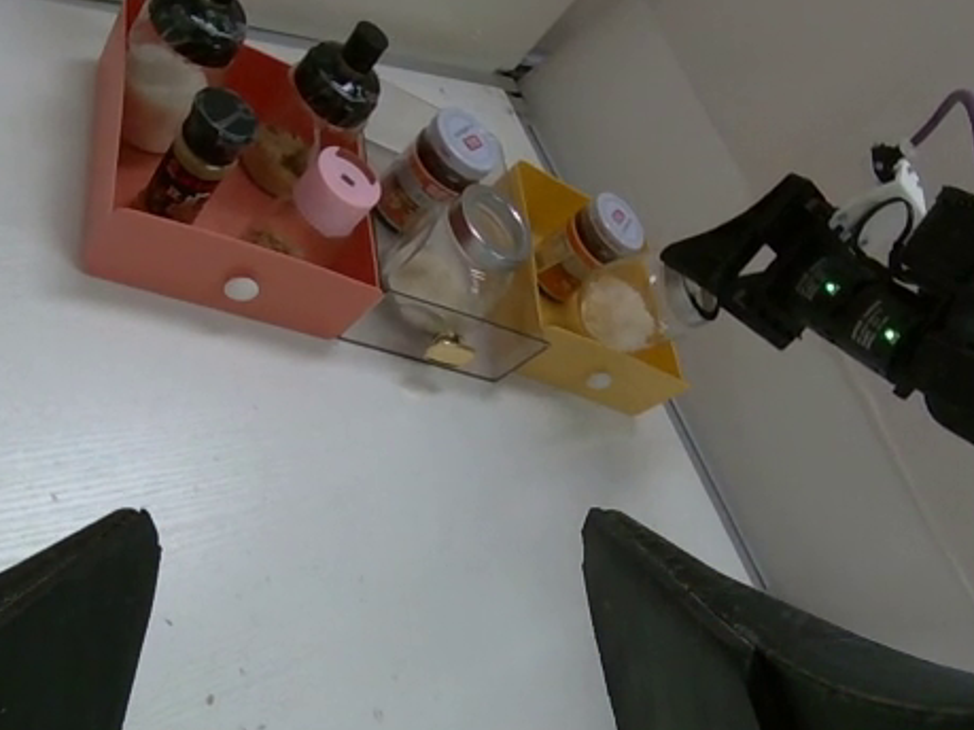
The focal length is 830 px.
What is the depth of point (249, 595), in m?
0.482
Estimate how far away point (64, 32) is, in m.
0.575
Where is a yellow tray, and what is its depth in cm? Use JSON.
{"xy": [622, 380], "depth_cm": 73.8}
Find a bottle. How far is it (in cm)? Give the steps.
Position in the image: (189, 28)
Endpoints: (135, 18), (223, 71)
Apparent size = √((223 − 135)² + (71 − 18)²) = 103 px
Physical size ≈ 6.1 cm
Distance from the camera = focal length × physical size / apparent size = 830 × 6.1 / 103 = 49.2 cm
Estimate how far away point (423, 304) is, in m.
0.585
